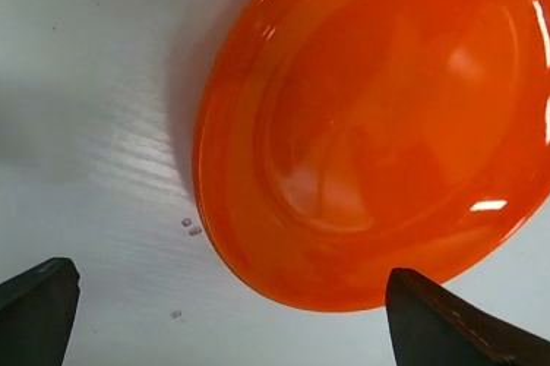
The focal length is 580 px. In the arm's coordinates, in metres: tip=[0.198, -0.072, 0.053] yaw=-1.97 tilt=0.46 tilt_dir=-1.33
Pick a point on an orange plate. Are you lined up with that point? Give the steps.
Orange plate: at (405, 88)
Where the gripper would land: (196, 213)
Gap right in the picture ≈ 0.073 m
Gap up in the picture ≈ 0.025 m
Picture right, in the arm's axes = (cos(yaw), sin(yaw)) = (cos(-1.97), sin(-1.97)) = (-0.389, -0.921)
Picture up, in the arm's axes = (-sin(yaw), cos(yaw)) = (0.921, -0.389)
Move = gap right × picture right + gap up × picture up = 0.073 × (-0.389, -0.921) + 0.025 × (0.921, -0.389) = (-0.005, -0.077) m
New position = tip + move = (0.198, -0.072) + (-0.005, -0.077) = (0.193, -0.149) m
Distance to move = √((-0.005)² + (-0.077)²) = 0.077 m
Lined up (within 0.02 m)? 0.077 ≥ 0.02, so no
